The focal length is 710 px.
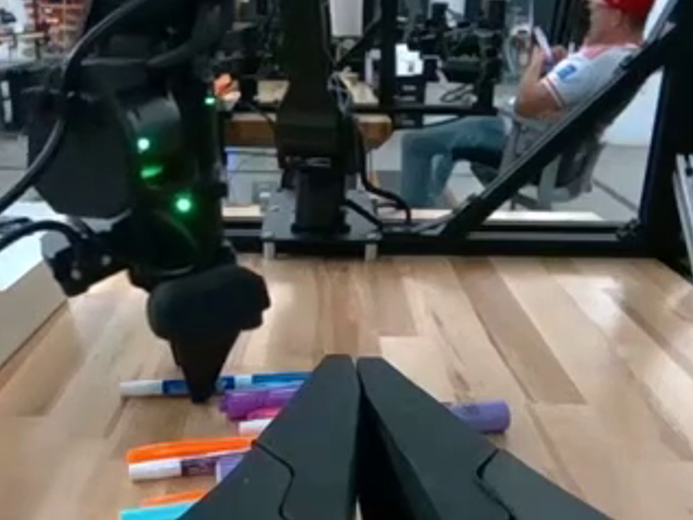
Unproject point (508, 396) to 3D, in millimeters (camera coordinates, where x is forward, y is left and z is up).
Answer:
(491, -110, -94)

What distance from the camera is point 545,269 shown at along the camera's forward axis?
0.735m

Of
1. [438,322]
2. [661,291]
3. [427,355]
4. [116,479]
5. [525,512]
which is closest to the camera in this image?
[525,512]

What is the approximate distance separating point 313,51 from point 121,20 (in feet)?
1.045

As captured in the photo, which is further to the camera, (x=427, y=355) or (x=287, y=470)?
(x=427, y=355)

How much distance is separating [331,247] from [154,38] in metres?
0.400

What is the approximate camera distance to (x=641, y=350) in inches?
22.25

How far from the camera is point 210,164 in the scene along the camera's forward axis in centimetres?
41.8

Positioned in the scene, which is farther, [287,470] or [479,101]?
[479,101]

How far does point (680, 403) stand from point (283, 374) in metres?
0.270

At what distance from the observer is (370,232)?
2.512 feet

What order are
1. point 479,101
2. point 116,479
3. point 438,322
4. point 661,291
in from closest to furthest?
point 116,479 → point 438,322 → point 661,291 → point 479,101

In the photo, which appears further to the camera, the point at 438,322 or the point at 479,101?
the point at 479,101

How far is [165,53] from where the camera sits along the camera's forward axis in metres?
0.364

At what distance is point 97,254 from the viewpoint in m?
0.404

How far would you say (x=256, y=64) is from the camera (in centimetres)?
183.1

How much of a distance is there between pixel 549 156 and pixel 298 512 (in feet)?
2.394

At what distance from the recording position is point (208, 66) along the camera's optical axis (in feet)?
1.254

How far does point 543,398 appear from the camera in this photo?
1.605ft

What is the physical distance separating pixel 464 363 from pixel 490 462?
0.471 m

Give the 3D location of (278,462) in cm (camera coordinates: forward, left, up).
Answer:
(7.0, 0.7, -2.0)

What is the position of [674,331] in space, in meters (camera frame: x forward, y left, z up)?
(0.604, -0.271, -0.059)

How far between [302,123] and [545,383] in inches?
13.53
